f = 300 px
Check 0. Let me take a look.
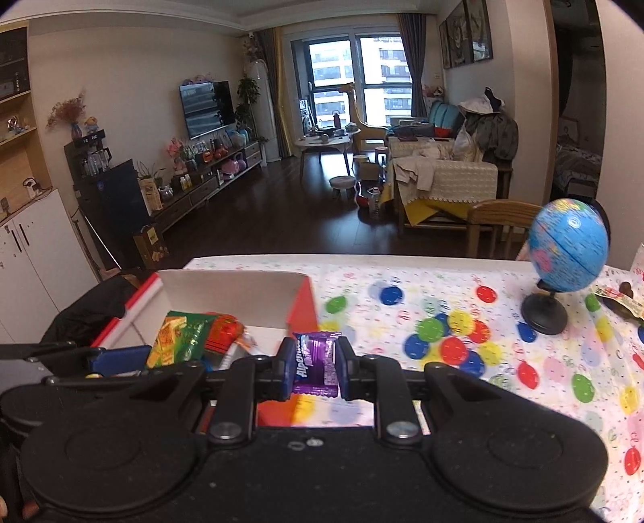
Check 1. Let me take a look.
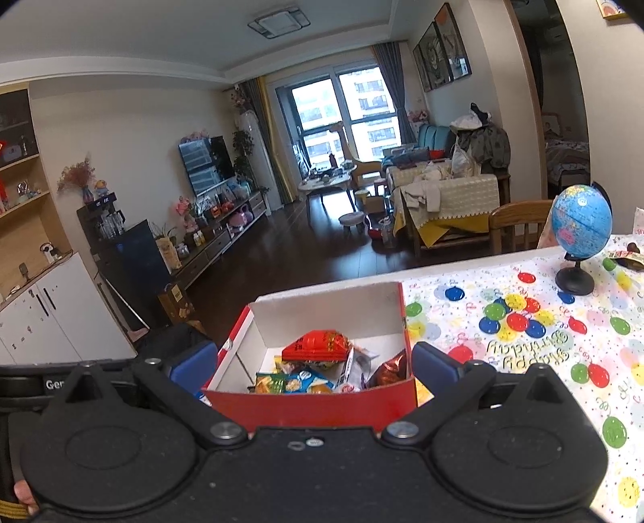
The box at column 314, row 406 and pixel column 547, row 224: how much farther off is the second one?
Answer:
~448 millimetres
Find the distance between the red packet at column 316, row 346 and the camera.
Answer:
~443 millimetres
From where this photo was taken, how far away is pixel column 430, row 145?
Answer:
~3142 millimetres
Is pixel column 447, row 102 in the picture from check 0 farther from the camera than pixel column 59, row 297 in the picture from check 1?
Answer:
yes
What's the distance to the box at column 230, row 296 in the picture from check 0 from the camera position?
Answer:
~455 millimetres
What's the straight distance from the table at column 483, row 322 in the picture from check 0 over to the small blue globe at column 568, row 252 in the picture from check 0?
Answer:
~180 millimetres
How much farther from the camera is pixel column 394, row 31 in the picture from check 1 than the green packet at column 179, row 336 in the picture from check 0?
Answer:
2702 millimetres
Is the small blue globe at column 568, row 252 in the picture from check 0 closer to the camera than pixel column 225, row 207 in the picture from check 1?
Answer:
yes
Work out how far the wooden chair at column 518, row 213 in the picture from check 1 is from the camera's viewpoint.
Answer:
~802 millimetres
